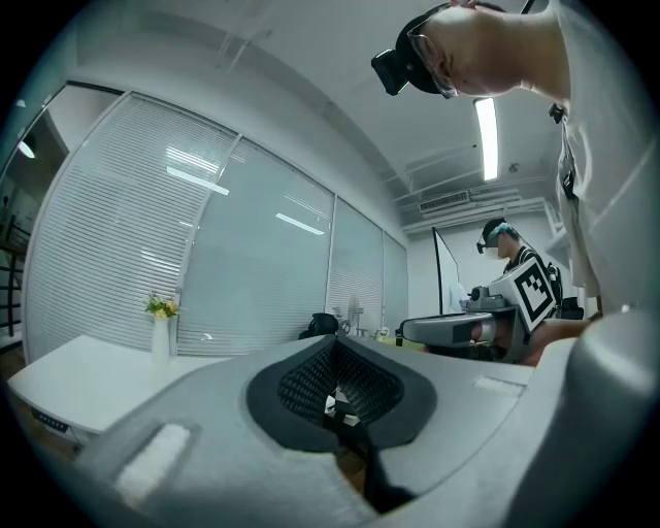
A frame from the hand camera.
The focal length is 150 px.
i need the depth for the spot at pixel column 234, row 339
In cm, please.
About 83 cm.
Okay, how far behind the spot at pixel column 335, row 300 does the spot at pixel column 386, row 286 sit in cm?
Roughly 78 cm.
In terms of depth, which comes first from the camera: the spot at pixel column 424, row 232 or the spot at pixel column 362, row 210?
The spot at pixel column 362, row 210.
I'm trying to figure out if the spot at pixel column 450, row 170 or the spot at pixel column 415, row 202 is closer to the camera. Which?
The spot at pixel column 450, row 170, it seems.
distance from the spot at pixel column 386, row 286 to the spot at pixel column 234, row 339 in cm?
204 cm or so.
